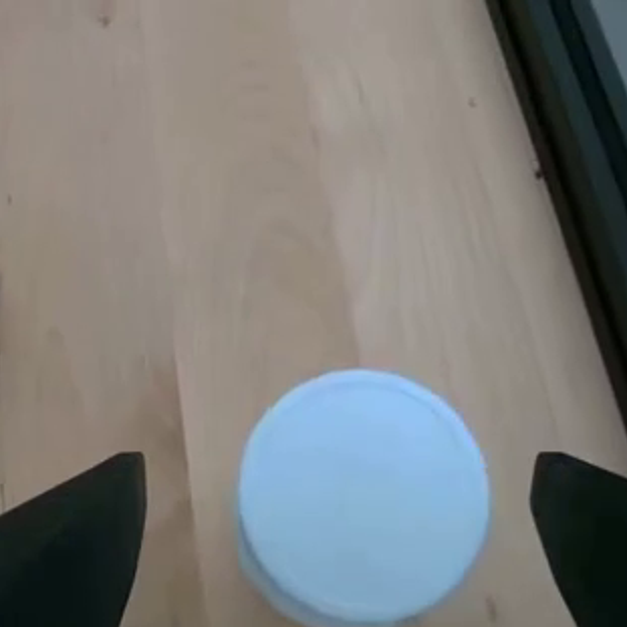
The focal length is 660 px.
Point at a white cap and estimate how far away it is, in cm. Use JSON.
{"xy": [361, 474], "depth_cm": 10.4}
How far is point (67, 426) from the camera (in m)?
0.177
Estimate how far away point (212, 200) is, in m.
0.201
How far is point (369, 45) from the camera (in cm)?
22.3
